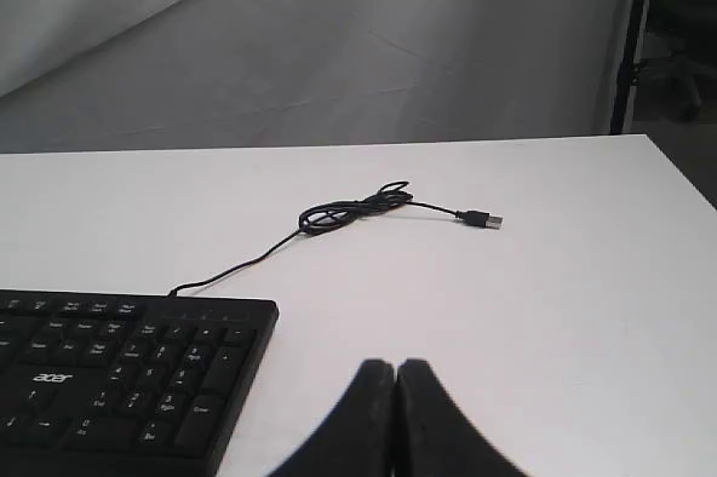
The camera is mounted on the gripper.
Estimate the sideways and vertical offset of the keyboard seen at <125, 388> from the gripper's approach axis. left by 0.144 m, then down by 0.105 m
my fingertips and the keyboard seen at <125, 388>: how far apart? 0.259 m
